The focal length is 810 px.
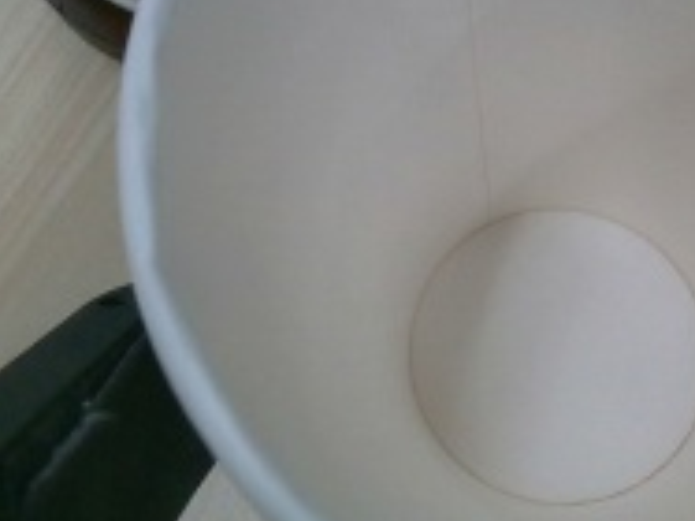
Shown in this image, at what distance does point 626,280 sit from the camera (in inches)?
5.84

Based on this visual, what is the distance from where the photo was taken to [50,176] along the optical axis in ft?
0.636

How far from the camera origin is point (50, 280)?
0.611 feet

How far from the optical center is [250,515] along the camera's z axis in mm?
165

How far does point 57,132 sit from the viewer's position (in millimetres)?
197

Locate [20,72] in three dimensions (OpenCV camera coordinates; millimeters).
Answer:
(-75, -44, 203)

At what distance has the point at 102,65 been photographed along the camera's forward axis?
0.659 feet

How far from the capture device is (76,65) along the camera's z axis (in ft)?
0.663

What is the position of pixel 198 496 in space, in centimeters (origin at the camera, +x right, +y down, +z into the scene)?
(-2.8, 4.7, 16.7)

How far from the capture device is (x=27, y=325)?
0.184 meters

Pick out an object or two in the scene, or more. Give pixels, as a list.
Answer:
- cup [667,236]
